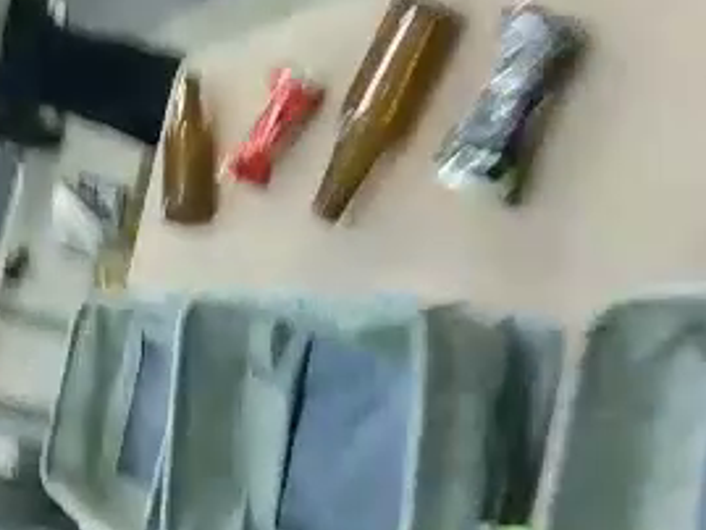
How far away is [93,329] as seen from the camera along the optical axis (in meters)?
1.03

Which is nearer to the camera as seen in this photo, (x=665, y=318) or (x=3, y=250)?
(x=665, y=318)

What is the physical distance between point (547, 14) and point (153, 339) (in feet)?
1.97

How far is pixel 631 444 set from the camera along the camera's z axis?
1.564ft

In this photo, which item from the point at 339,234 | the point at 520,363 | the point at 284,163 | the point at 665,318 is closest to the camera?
the point at 665,318

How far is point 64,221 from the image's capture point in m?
3.30

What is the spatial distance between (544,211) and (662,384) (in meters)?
0.17

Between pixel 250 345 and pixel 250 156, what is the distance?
205 millimetres

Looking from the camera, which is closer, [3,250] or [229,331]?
[229,331]

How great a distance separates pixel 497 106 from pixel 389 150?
17.2cm

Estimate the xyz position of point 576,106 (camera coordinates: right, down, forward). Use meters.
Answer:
(0.149, -0.104, 0.608)

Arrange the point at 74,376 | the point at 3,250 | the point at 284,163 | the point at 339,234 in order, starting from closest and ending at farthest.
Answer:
1. the point at 339,234
2. the point at 284,163
3. the point at 74,376
4. the point at 3,250

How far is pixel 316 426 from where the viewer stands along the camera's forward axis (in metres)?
0.74

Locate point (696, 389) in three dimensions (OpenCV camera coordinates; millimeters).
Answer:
(181, 64, 471)

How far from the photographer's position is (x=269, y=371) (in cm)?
77.1

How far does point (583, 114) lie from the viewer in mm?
602

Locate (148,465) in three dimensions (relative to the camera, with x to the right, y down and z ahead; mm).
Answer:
(-213, 212, 962)

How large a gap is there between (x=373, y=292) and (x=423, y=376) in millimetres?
231

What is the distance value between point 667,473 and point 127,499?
67.1 cm

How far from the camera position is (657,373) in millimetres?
480

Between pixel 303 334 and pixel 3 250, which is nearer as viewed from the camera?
pixel 303 334

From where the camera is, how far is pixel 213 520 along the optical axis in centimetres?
74.8

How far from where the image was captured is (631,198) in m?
0.56
